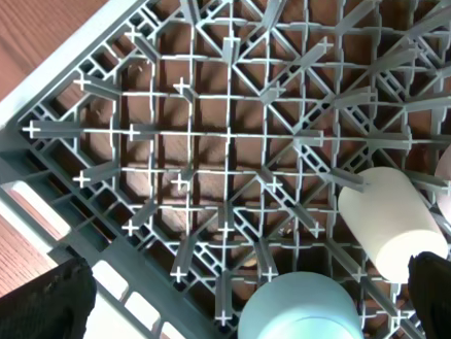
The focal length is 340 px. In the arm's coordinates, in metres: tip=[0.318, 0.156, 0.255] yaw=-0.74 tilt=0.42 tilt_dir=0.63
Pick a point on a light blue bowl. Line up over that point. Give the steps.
Light blue bowl: at (300, 308)
Going straight down, the gripper lands at: (224, 178)
Offset right in the image ≈ 0.063 m
Offset up in the image ≈ -0.101 m
Image right, in the arm's axes = (cos(yaw), sin(yaw)) = (cos(-0.74), sin(-0.74)) = (0.738, -0.674)
Image up, in the arm's axes = (-sin(yaw), cos(yaw)) = (0.674, 0.738)
Move = offset right · image right + offset up · image up = 0.063 · (0.738, -0.674) + (-0.101) · (0.674, 0.738) = (-0.022, -0.117) m
New position = tip + move = (0.318, 0.156) + (-0.022, -0.117) = (0.296, 0.039) m
Length of the move = √((-0.022)² + (-0.117)²) = 0.119 m
Lined up already (within 0.02 m)? 0.119 ≥ 0.02, so no
